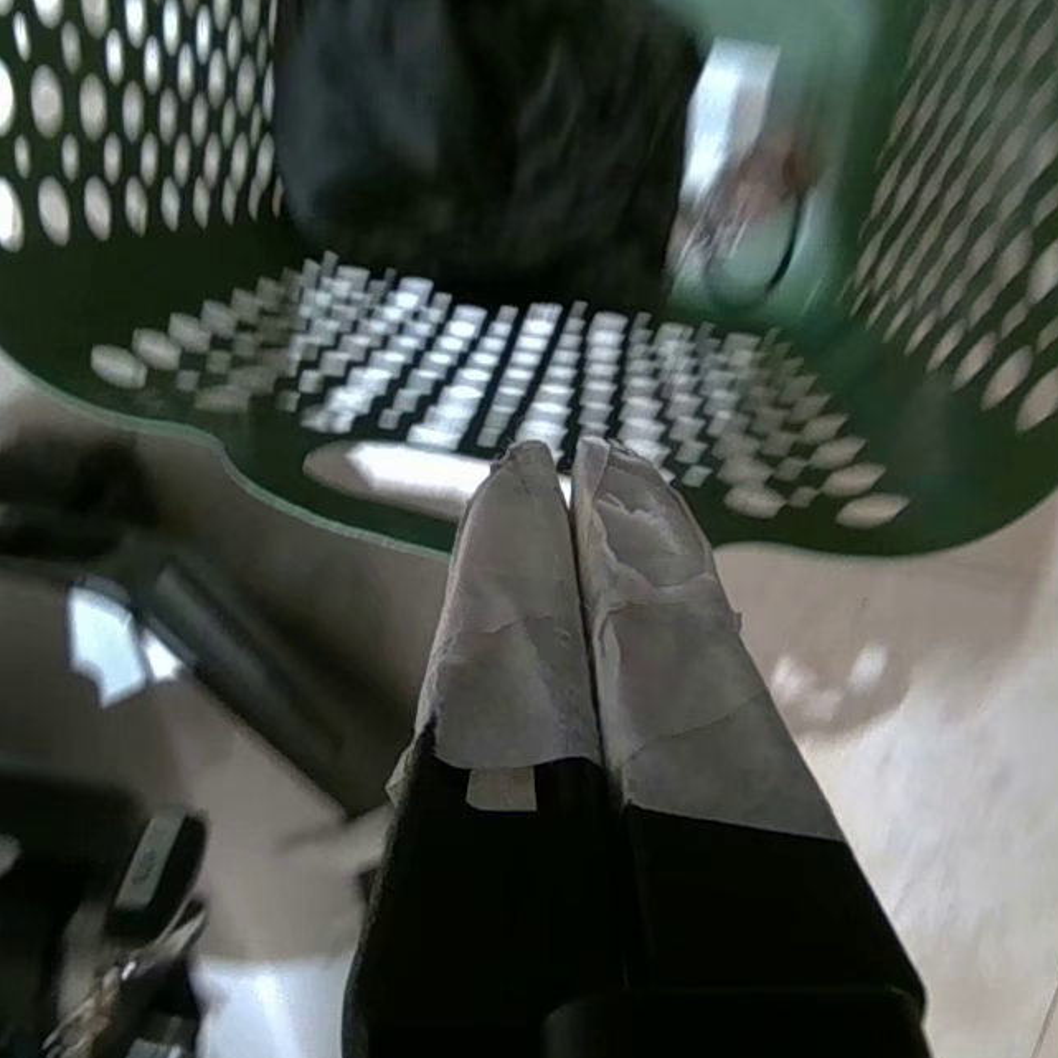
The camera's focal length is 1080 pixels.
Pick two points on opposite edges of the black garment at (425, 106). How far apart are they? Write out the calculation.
Real size ~ 20.9 cm
Opposite edges: (276, 100), (685, 119)
Size in pixels = sqrt((685 - 276)**2 + (119 - 100)**2) = 409 px
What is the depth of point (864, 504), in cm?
37.2
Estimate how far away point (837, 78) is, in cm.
56.2
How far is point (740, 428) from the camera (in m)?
0.445
